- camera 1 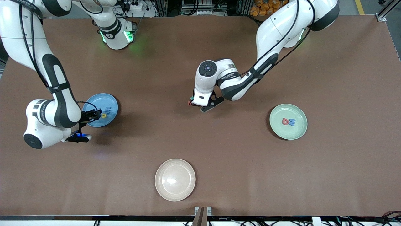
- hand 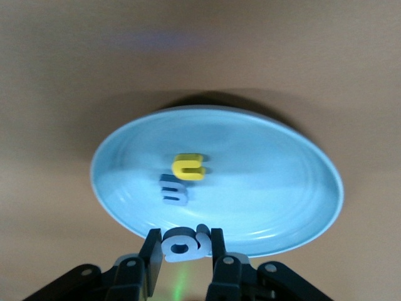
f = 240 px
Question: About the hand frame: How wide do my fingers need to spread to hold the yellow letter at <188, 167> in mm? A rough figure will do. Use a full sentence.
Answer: The physical width of the yellow letter at <188, 167> comes out to 25 mm.

